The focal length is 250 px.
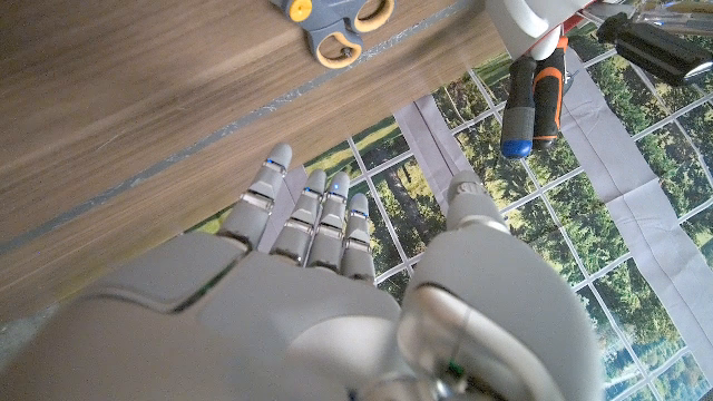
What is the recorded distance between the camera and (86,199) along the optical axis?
24.5 centimetres

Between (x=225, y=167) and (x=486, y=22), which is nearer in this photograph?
(x=225, y=167)

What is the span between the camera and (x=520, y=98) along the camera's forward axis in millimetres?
291

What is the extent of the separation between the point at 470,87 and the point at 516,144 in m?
0.369

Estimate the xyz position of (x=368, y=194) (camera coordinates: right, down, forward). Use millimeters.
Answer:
(15, -30, 546)

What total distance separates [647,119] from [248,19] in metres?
0.875

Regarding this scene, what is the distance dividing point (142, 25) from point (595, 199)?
0.769m

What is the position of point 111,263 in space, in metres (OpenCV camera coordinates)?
(-0.438, 0.089, 0.435)

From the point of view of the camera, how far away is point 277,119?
308mm

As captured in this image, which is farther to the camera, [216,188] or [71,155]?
[216,188]

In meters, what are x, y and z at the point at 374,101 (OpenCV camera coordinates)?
(0.024, -0.176, 0.440)

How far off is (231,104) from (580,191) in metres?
0.694

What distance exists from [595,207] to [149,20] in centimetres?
76.4

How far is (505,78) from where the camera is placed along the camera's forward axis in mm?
591

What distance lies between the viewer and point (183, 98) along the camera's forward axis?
199 millimetres

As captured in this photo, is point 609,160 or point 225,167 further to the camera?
point 609,160

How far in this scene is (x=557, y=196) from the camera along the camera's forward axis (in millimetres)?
551

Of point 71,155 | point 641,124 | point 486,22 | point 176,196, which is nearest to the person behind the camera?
point 71,155

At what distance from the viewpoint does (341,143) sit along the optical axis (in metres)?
0.555

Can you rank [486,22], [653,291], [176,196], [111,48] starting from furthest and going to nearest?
1. [653,291]
2. [486,22]
3. [176,196]
4. [111,48]

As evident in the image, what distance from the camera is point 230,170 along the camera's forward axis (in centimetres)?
36.5

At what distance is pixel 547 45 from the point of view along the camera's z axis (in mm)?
274

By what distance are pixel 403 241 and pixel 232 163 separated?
0.358m
